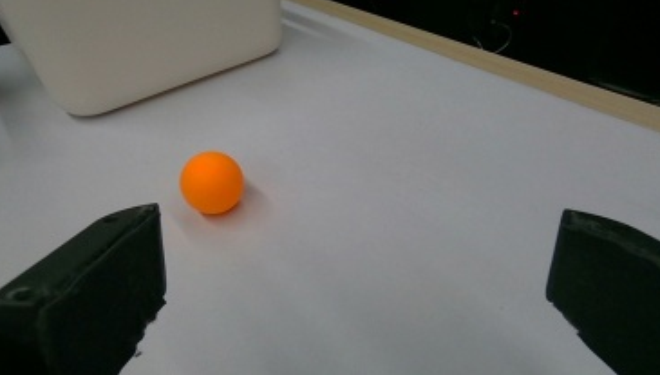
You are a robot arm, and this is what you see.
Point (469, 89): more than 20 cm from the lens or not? Yes.
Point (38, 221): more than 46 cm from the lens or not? No.
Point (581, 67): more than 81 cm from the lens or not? Yes.
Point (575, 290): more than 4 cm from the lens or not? Yes.
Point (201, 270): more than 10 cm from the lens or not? Yes.
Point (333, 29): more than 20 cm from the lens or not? Yes.
